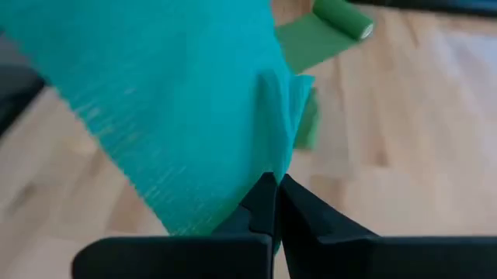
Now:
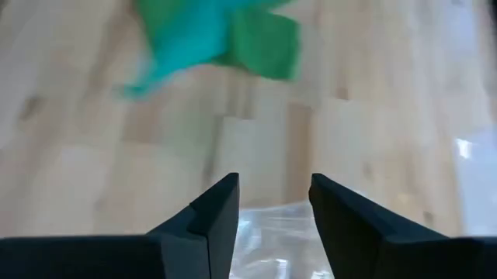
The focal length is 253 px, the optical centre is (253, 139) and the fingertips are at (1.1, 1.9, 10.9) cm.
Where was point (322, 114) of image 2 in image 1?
[357, 185]
